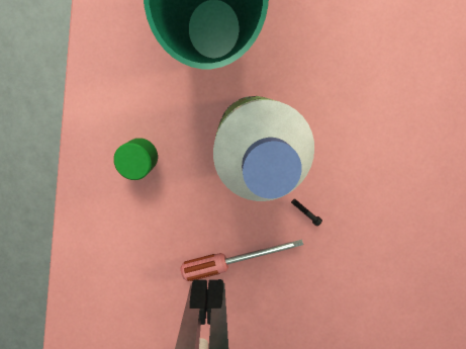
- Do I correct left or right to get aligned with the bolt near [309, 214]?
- Right.
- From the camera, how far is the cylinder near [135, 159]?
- 10.6 inches.
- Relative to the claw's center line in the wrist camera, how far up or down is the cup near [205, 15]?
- 5.0 inches up.
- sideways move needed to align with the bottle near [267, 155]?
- 1.1 inches right.
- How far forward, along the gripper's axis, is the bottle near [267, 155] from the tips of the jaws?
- 1.6 inches.
